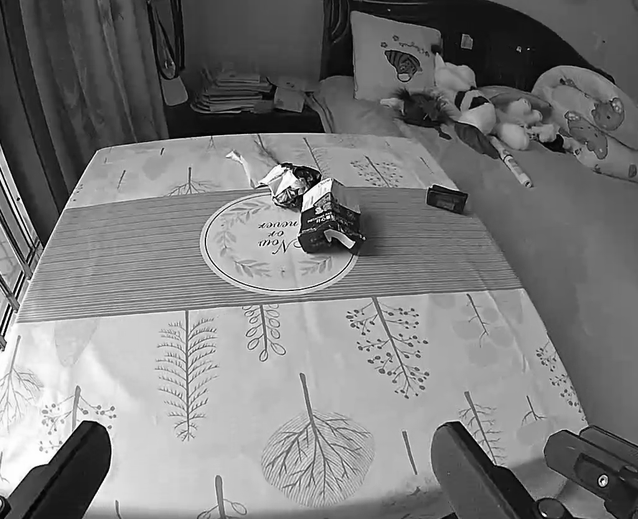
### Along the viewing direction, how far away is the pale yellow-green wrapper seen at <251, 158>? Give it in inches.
24.1 inches

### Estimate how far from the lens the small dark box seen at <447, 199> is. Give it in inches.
22.8 inches

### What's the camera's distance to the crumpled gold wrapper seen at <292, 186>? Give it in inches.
20.8 inches

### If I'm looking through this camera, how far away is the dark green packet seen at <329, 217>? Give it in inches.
18.1 inches

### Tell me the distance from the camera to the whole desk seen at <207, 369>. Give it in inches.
13.6 inches

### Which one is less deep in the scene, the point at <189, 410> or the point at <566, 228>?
The point at <189, 410>

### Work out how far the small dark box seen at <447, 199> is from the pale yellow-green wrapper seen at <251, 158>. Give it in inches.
12.5 inches

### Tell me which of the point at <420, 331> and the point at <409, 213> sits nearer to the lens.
The point at <420, 331>

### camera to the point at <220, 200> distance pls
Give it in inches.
21.6 inches

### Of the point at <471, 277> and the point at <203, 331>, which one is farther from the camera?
The point at <471, 277>

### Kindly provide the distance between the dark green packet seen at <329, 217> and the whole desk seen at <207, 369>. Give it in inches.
8.9 inches

